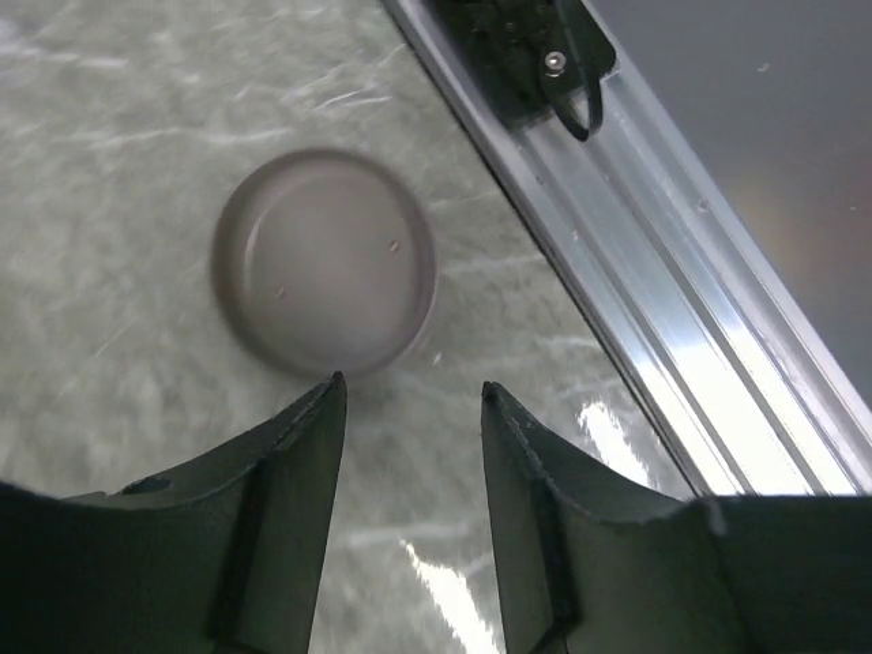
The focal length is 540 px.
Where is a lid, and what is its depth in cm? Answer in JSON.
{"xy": [324, 262], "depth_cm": 27.6}
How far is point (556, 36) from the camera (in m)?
0.275
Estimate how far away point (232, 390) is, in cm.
27.1
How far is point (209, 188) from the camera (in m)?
0.285
